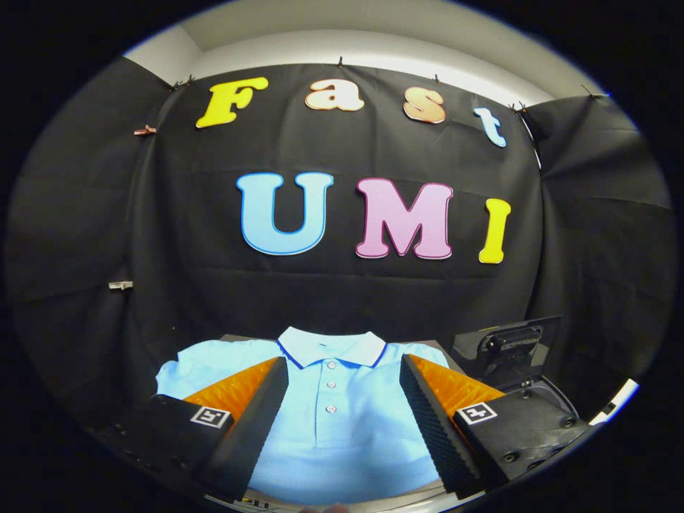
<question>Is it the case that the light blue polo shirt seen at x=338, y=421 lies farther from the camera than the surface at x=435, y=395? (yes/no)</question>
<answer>yes</answer>
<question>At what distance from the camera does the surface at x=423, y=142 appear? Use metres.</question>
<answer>roughly 0.761 metres</answer>
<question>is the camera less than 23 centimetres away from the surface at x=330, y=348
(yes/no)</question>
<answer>no</answer>
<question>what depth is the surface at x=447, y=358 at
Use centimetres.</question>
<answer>roughly 28.0 centimetres</answer>
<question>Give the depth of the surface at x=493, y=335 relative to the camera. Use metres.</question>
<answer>roughly 0.375 metres</answer>
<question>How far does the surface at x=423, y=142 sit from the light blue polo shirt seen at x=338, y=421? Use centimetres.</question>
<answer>roughly 96.0 centimetres</answer>
